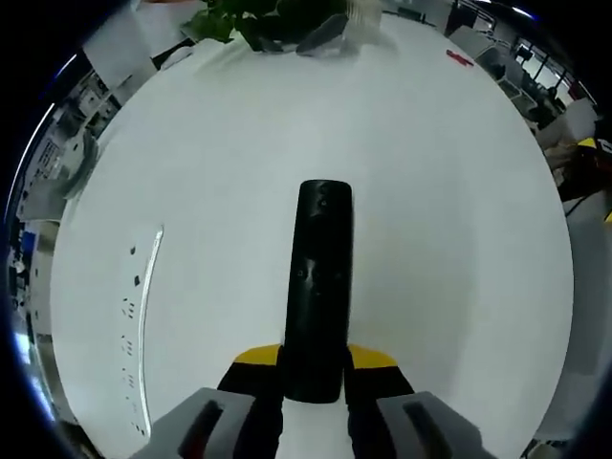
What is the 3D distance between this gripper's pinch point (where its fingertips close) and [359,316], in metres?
0.033

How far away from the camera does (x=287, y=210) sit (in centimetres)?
15.5

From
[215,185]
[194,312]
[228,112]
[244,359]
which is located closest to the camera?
[244,359]

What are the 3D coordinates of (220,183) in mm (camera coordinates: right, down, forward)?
(-89, -58, 166)

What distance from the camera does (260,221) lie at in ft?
0.503

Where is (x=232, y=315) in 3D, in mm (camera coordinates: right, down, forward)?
(-63, 52, 136)

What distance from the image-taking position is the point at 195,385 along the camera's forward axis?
119 mm

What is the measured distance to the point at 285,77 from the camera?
212 millimetres

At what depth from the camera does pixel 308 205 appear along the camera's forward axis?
0.414ft

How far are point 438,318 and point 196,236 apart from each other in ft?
0.685

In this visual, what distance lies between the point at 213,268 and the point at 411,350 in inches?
6.47

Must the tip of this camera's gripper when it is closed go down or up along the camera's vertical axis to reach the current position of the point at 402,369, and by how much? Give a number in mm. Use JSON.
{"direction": "down", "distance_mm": 41}

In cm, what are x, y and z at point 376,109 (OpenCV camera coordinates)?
(6.8, -15.5, 18.5)

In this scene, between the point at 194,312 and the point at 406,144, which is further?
the point at 406,144

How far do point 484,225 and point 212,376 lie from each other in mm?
276

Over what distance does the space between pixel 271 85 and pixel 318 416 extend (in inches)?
14.44

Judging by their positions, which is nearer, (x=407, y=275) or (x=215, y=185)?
(x=407, y=275)

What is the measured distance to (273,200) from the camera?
0.158 meters

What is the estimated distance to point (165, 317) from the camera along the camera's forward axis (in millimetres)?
135

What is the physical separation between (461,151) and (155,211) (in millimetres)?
345

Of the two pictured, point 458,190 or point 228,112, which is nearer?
point 458,190

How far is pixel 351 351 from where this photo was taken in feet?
0.302

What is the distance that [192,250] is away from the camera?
15.0cm

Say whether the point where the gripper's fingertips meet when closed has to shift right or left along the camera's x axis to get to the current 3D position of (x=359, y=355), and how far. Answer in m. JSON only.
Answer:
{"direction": "right", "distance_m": 0.023}

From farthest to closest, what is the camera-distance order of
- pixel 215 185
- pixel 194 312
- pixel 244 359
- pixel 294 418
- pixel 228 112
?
pixel 228 112
pixel 215 185
pixel 194 312
pixel 294 418
pixel 244 359

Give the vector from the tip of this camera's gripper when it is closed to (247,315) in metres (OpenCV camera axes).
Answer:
(-0.048, 0.000, 0.011)

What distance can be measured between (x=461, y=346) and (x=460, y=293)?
0.046 meters
